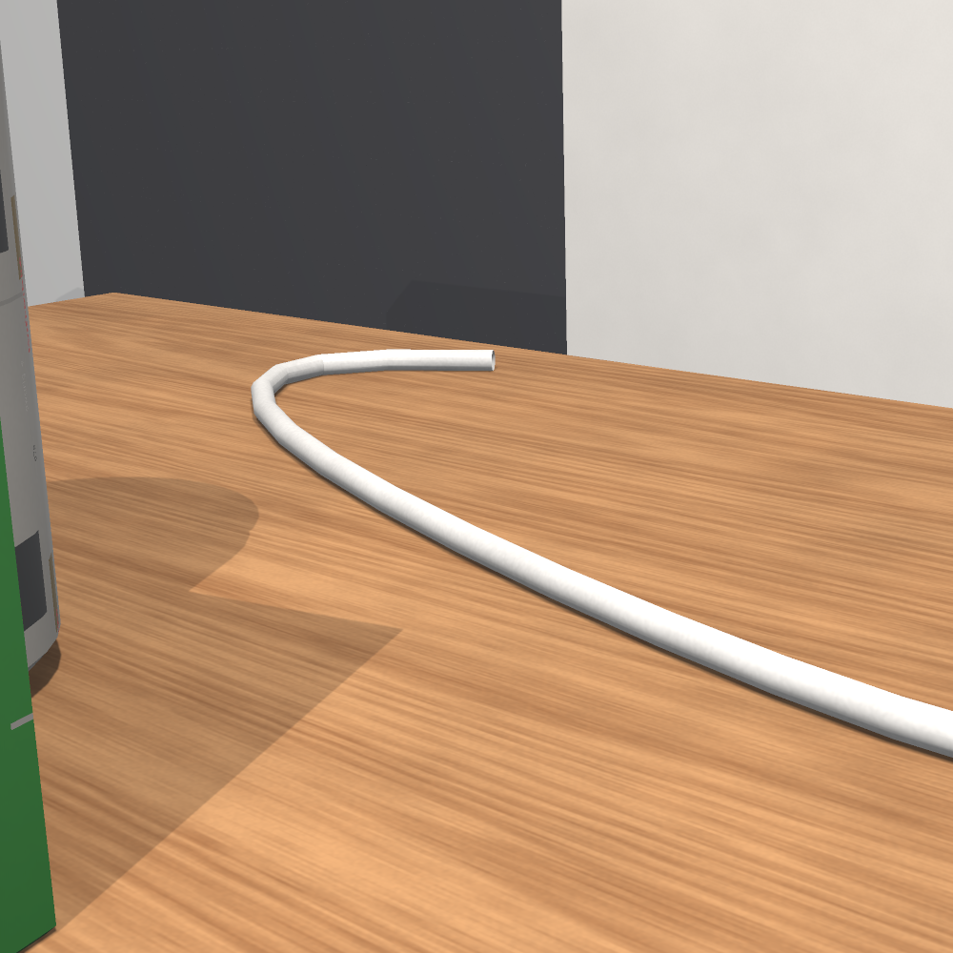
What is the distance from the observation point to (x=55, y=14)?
11.808 feet

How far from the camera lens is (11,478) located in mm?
214

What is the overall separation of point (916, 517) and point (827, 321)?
42.1cm

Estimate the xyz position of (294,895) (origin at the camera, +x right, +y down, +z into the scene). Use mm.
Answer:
(-19, 44, 171)

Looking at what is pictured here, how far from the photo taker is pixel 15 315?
8.44 inches

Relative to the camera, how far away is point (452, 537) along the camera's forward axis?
0.913 ft

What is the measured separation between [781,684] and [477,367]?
22.6cm

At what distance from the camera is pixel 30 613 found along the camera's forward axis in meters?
0.220

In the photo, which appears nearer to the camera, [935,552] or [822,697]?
[822,697]

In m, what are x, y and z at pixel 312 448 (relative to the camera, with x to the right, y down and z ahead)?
(-0.034, -0.006, 0.335)

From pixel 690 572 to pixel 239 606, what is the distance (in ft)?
0.242

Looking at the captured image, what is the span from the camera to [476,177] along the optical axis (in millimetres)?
1620

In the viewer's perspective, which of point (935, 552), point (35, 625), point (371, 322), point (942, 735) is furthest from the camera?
point (371, 322)

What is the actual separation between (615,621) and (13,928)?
0.107 m

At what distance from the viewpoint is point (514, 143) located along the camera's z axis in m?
1.577

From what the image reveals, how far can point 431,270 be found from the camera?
1.689m

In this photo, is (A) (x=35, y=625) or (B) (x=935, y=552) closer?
(A) (x=35, y=625)

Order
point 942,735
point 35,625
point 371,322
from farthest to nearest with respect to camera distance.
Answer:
point 371,322
point 35,625
point 942,735

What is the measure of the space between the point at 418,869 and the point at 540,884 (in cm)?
1.4

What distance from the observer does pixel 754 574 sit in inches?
10.47

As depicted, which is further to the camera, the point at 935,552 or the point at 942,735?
the point at 935,552

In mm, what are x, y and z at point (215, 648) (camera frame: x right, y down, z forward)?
(-39, 25, 241)

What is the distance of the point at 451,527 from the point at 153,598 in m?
0.052
